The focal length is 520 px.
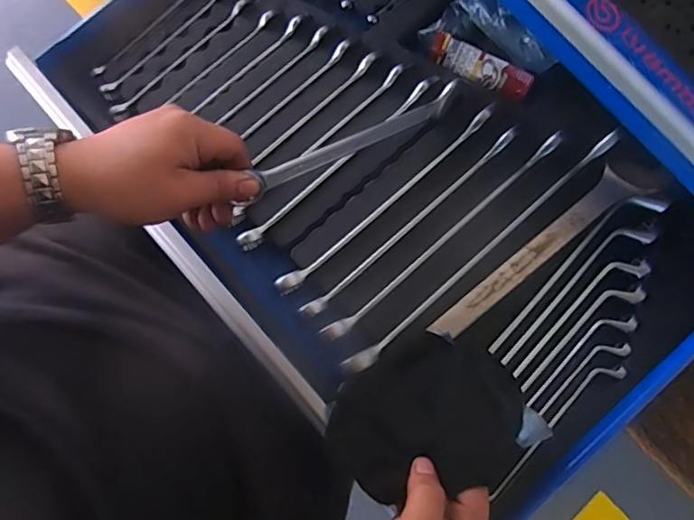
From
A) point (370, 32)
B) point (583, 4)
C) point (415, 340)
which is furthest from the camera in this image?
point (370, 32)

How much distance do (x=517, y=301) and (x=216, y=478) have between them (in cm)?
29.0

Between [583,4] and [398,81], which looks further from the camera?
[398,81]

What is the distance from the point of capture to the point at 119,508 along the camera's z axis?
0.391 m

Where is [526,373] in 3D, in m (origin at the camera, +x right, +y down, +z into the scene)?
(0.156, 0.099, 0.456)

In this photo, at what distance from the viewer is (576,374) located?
0.459 meters

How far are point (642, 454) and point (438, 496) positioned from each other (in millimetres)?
1119

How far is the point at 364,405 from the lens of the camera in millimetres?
420

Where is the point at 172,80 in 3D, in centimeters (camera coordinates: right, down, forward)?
(-16.7, -17.1, 49.8)

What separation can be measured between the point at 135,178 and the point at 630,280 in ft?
1.364

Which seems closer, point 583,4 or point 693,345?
point 583,4

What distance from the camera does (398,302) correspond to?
1.511 feet

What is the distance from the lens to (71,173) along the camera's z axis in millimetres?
325

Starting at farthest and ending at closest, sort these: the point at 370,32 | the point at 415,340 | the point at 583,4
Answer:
the point at 370,32 > the point at 415,340 > the point at 583,4

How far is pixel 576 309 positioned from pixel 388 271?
17.1cm

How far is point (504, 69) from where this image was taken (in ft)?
1.591

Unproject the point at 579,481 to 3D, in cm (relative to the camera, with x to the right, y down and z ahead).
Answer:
(56.9, 54.2, 127.8)

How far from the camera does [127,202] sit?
34.1cm

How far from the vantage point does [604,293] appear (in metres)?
0.463

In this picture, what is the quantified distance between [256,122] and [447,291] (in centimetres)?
23.6

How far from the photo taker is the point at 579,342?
46.2 cm

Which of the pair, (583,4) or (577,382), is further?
(577,382)

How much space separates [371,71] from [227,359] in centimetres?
29.1
